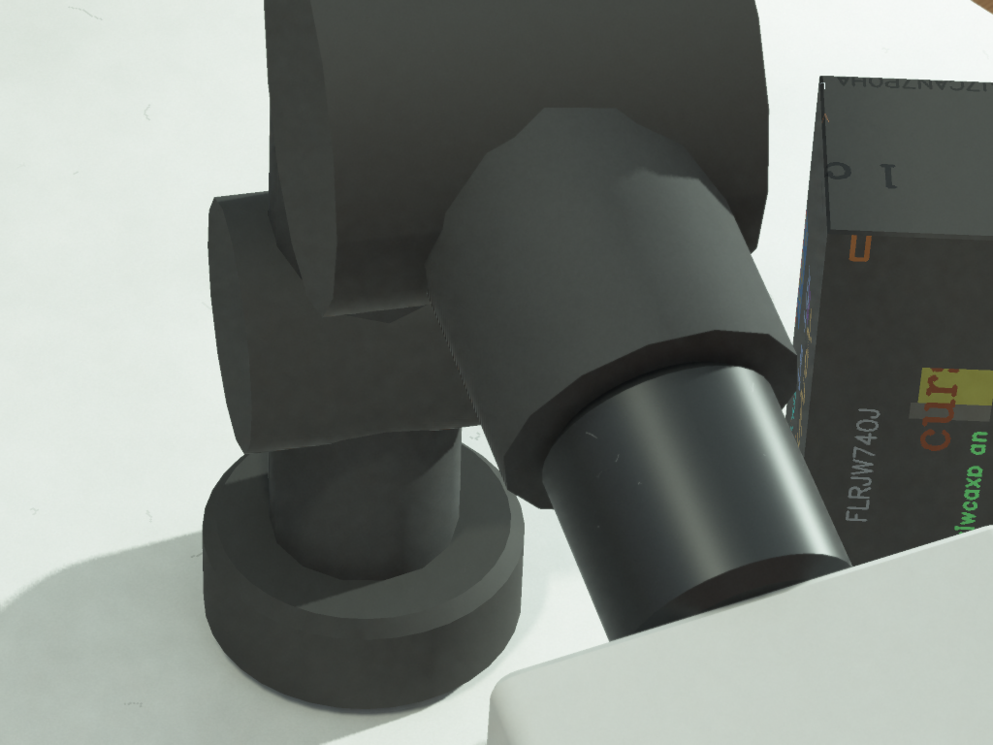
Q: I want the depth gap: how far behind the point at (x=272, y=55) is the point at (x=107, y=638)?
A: 446 millimetres
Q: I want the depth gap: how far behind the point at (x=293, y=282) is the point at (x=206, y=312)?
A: 205 millimetres
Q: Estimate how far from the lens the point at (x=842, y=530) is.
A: 1095 millimetres
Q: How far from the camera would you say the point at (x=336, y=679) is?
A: 1175 millimetres
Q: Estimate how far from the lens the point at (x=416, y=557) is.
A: 1177 millimetres
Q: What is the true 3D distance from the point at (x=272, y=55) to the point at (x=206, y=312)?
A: 558 millimetres
